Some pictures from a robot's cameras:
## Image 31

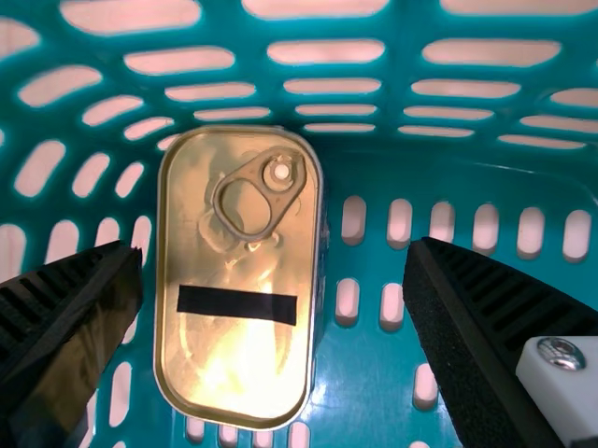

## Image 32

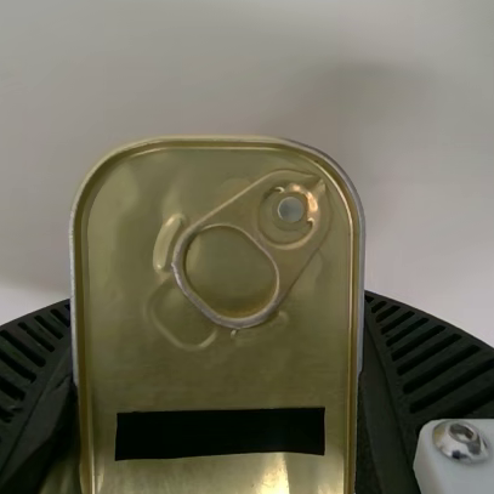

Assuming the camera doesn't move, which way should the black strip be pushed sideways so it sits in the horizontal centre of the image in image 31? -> right
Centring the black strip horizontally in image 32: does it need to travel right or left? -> right
